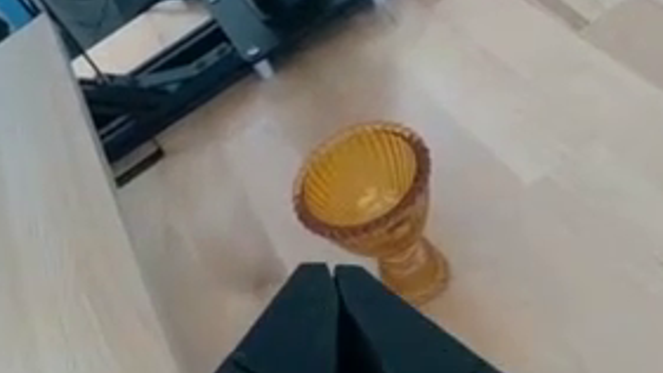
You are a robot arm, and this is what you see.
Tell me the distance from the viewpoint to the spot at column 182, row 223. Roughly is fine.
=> approx. 21 inches
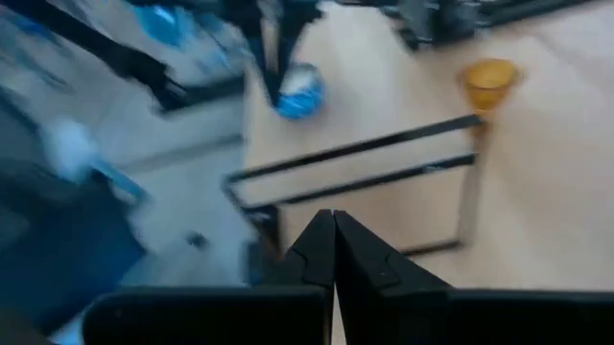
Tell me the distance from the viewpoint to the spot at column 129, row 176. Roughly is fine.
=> approx. 79 inches
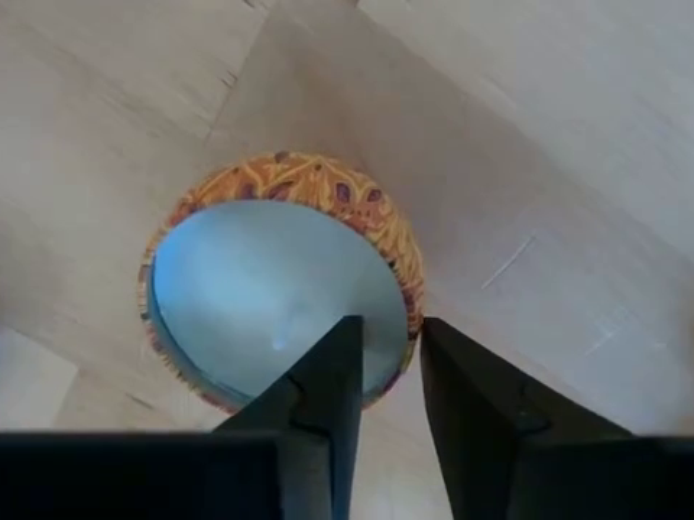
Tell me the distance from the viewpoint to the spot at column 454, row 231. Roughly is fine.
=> approx. 5 inches
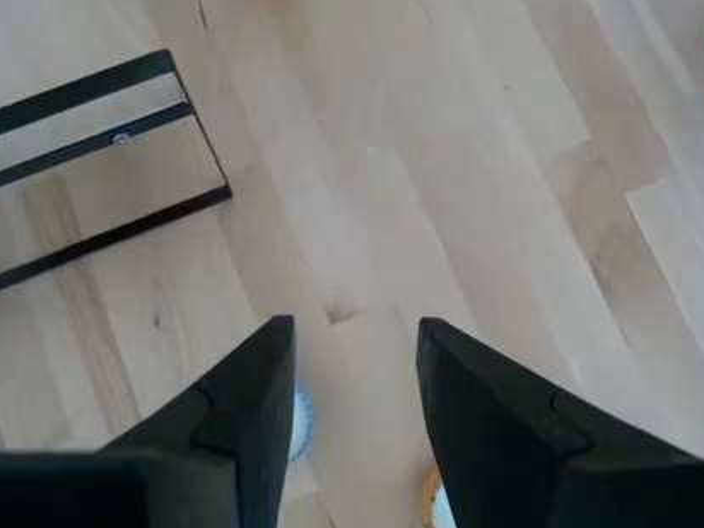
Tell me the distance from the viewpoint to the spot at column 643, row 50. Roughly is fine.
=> approx. 17 inches
